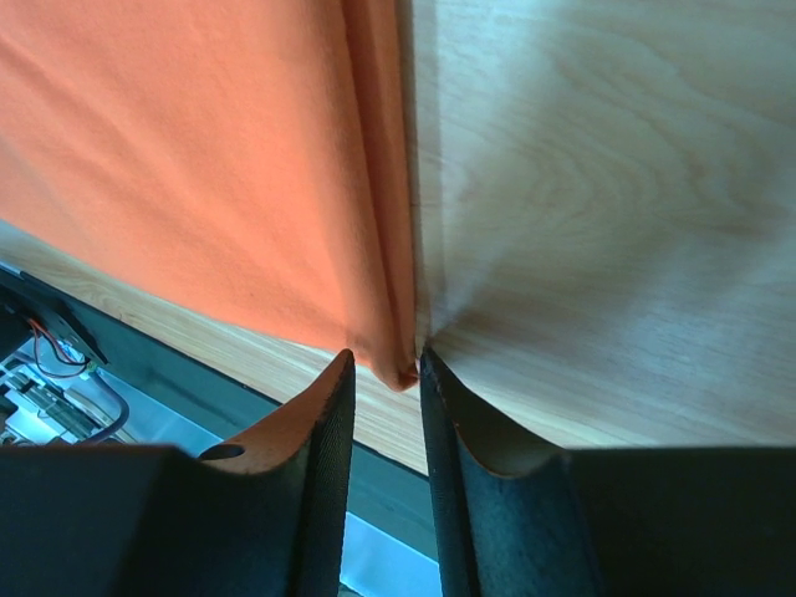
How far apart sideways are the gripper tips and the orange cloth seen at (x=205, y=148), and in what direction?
left 0.048 m
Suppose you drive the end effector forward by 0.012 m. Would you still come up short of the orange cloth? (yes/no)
yes
